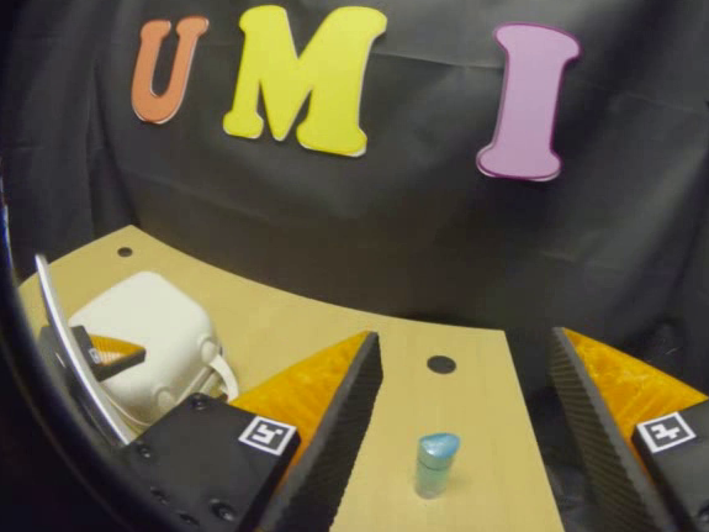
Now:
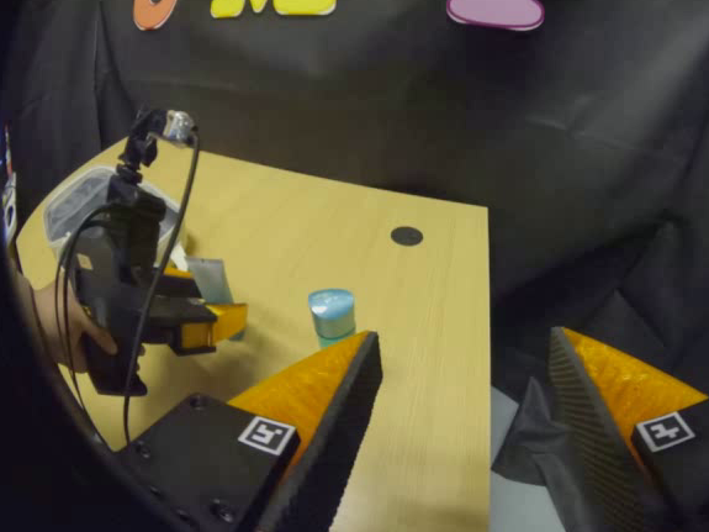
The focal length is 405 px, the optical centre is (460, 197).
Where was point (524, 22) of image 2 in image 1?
[545, 174]
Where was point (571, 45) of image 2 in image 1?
[582, 186]
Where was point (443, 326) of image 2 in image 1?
[496, 448]
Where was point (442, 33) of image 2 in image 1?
[470, 185]
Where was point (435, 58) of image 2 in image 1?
[463, 206]
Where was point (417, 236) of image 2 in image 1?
[450, 364]
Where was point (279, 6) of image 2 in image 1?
[303, 139]
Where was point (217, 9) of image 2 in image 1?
[231, 126]
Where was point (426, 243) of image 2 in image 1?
[459, 371]
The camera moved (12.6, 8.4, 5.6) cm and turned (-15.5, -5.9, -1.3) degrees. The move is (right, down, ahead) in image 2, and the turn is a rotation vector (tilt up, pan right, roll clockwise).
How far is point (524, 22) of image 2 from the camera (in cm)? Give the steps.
Match in image 1: (545, 174)
Lens distortion: too large to triangulate
Estimated depth ≈ 63.7 cm
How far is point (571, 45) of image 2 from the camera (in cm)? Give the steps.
Match in image 1: (582, 186)
Lens distortion: too large to triangulate
Estimated depth ≈ 65.8 cm
